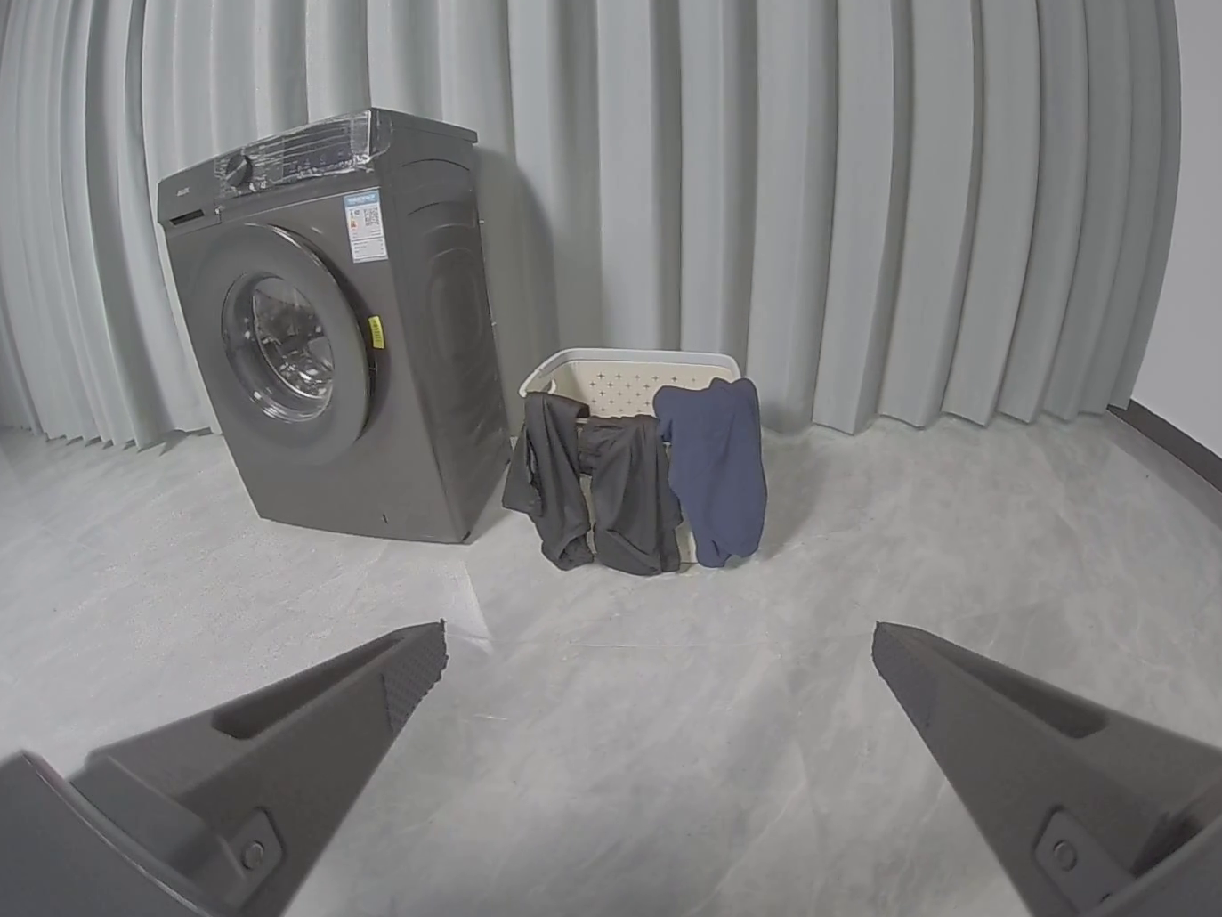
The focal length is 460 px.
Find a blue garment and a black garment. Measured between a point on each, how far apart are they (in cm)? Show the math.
Blue garment: at (710, 426), depth ≈ 72.2 cm
Black garment: at (633, 498), depth ≈ 77.3 cm
Gap in the image plane ≈ 17.5 cm
Depth gap = 77.3 - 72.2 = 5.1 cm
Distance = √(gap in the image plane² + depth gap²) = √(17.5² + 5.1²) = 18.2 cm
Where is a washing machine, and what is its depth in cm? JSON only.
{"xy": [324, 251], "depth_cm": 66.0}
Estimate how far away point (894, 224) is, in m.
1.055
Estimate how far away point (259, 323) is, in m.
0.801
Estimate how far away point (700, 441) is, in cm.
72.6
